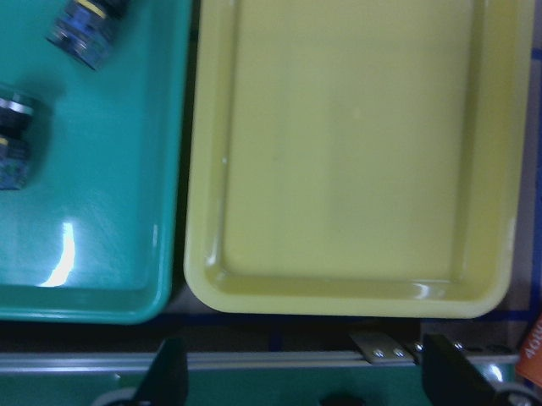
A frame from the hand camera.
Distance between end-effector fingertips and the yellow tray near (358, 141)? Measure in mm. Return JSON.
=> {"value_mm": 213}
